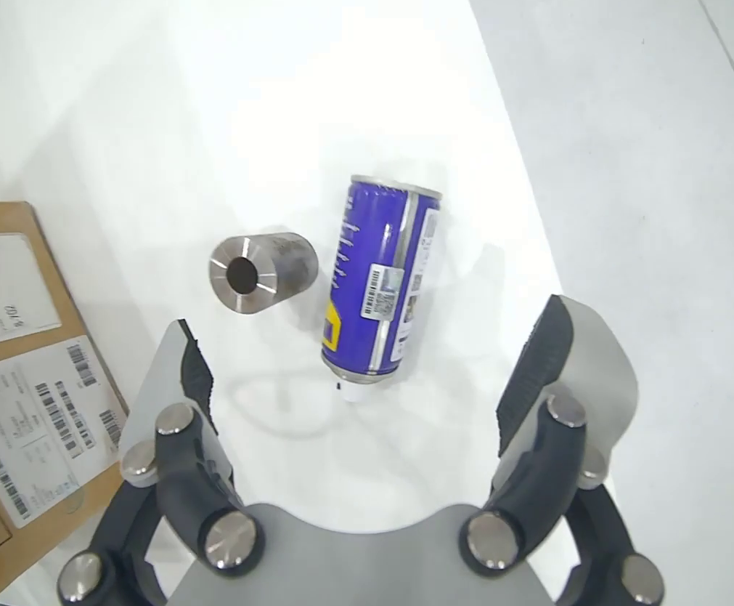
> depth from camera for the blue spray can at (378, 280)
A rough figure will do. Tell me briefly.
That's 6 inches.
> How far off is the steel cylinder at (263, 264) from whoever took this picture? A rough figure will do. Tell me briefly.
Around 7 inches.
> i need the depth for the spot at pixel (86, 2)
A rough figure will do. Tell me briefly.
About 8 inches.
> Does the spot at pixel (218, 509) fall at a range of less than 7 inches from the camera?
Yep
